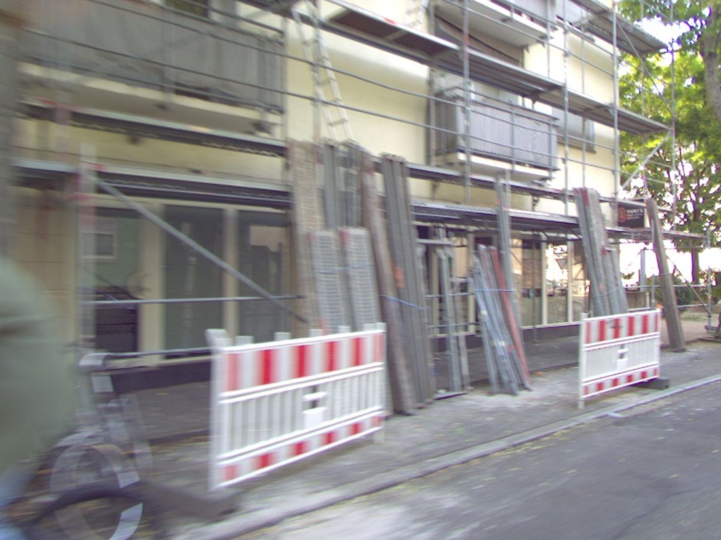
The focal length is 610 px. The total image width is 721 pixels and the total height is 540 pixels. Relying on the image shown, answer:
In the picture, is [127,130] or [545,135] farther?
[545,135]

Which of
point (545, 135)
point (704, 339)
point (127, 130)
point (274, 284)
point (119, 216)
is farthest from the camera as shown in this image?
point (704, 339)

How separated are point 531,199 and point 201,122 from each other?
7765mm

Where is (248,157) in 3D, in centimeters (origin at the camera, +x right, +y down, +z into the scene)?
(-157, -152, 848)

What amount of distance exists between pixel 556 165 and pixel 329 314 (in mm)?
7799

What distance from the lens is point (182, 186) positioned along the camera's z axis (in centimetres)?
649

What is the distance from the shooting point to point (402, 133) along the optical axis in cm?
1050

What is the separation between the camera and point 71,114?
6.13 meters

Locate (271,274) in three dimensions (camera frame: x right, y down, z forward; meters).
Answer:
(-1.30, 0.06, 8.80)

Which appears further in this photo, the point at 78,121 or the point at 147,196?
the point at 147,196

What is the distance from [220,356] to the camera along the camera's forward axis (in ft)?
26.5

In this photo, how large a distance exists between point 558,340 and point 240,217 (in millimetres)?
7519

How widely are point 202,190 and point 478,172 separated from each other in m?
6.65

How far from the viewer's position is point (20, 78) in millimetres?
3988

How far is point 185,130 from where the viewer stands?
6.94 metres

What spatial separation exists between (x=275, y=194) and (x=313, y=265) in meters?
1.27

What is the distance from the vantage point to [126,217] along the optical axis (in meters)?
7.44

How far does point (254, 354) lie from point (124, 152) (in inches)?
122

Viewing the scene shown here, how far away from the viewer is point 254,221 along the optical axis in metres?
8.65

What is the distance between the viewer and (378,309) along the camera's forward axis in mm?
7094

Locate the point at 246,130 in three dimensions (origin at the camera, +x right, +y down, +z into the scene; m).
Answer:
(-1.57, -1.85, 8.36)

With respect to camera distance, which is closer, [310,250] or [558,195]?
[310,250]

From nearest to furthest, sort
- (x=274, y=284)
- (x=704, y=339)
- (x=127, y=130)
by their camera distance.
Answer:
1. (x=127, y=130)
2. (x=274, y=284)
3. (x=704, y=339)
